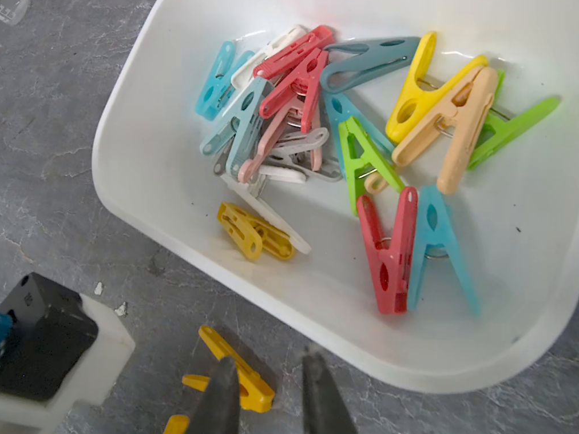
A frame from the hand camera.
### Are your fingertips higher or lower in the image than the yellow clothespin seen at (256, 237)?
lower

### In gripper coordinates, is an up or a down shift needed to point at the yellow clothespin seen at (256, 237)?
down

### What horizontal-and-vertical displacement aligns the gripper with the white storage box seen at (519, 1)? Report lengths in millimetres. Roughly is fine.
right by 108 mm, up by 71 mm

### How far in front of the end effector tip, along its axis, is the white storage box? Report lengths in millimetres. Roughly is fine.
about 114 mm

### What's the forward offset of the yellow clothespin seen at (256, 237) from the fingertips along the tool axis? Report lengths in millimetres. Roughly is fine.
about 109 mm

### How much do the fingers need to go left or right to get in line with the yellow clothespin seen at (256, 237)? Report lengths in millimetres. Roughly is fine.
left by 4 mm

